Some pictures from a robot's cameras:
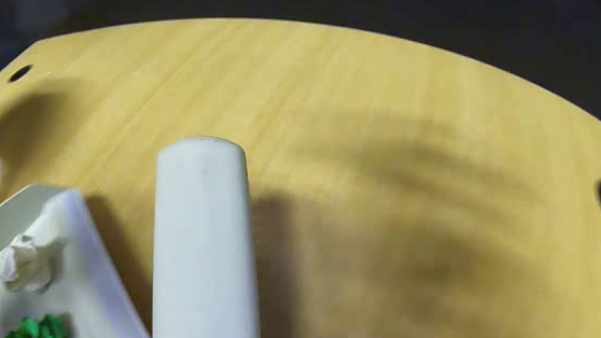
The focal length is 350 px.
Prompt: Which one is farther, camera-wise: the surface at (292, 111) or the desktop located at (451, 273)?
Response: the surface at (292, 111)

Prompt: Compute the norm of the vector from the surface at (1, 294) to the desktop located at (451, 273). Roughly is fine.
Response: 357 mm

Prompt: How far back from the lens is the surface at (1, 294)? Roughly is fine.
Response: 189 mm

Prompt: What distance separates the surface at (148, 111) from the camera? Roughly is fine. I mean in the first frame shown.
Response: 319 mm

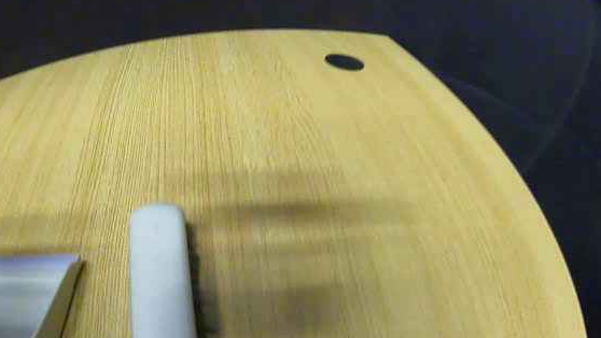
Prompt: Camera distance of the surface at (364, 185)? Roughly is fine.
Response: 324 mm

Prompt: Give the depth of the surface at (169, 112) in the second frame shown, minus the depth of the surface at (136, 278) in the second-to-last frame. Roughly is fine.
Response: 172 mm

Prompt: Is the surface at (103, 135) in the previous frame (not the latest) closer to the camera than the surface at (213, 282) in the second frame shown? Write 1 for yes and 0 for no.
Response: 0

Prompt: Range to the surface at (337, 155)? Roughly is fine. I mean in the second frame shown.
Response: 351 mm

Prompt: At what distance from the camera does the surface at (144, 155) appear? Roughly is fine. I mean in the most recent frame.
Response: 321 mm

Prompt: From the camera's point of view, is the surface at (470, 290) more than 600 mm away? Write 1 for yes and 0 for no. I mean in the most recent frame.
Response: 0

